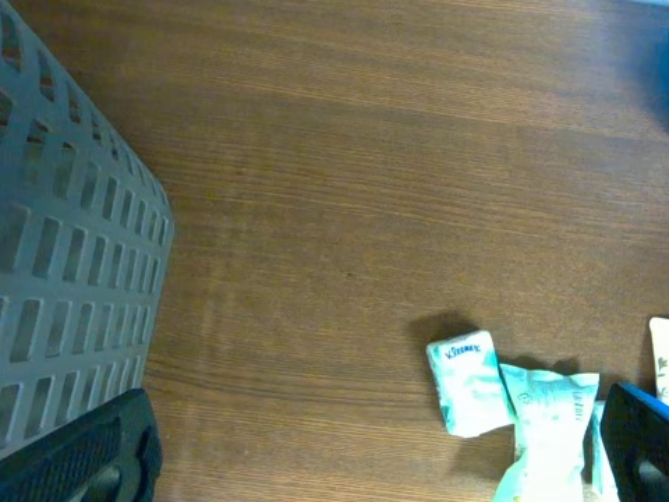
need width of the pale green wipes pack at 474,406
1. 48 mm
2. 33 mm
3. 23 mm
1.

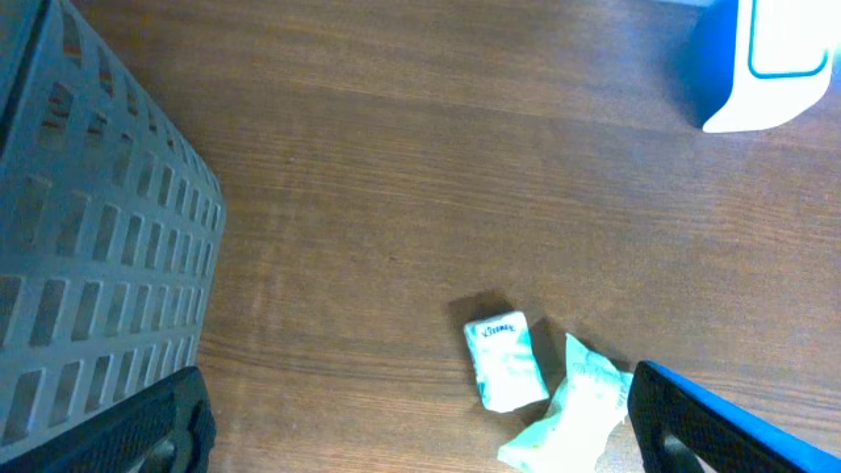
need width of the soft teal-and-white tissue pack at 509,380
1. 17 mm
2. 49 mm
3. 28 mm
2.

